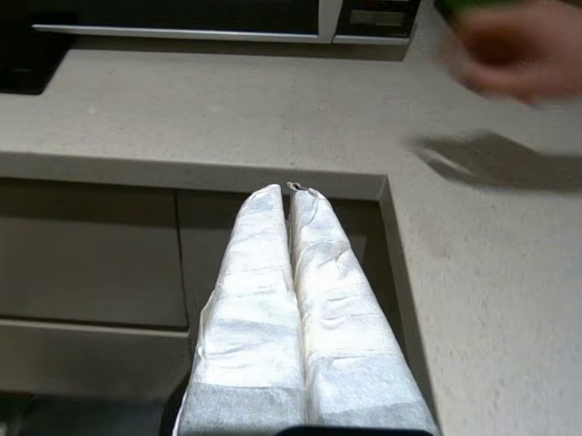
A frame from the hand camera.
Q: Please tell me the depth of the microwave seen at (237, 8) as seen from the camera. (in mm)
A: 570 millimetres
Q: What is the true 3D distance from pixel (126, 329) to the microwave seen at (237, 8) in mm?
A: 541 millimetres
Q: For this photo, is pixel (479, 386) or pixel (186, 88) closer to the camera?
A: Pixel (479, 386)
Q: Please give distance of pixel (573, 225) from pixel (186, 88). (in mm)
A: 445 millimetres
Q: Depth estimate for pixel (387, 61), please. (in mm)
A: 652 millimetres
